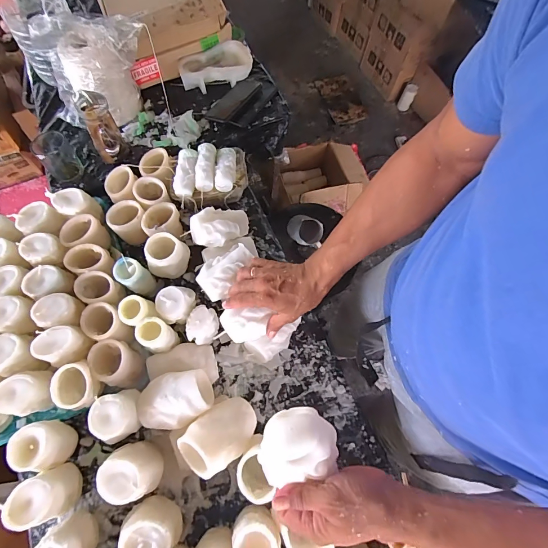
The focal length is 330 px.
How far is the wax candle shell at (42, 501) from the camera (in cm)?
48.3
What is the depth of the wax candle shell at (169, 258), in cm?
64.1
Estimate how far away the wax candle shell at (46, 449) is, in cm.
50.8
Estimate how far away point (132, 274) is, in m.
0.610
